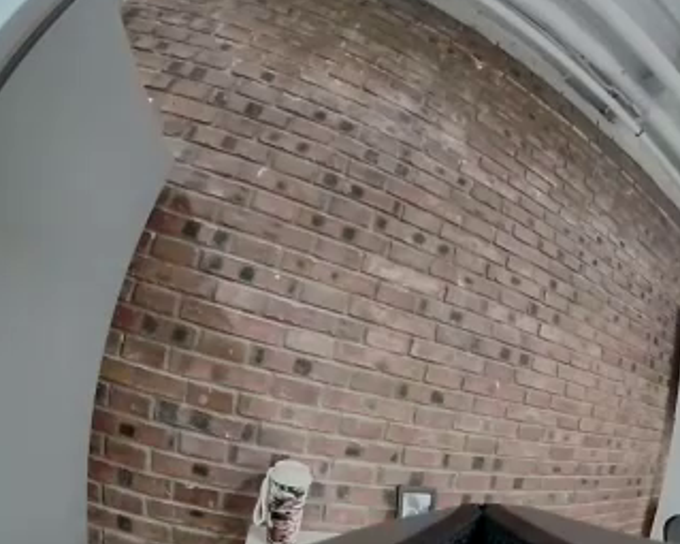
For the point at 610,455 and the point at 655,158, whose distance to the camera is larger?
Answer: the point at 655,158
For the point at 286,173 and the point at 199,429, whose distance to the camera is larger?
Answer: the point at 286,173
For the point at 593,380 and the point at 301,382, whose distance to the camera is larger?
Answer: the point at 593,380
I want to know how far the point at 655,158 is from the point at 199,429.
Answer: 203.9 centimeters
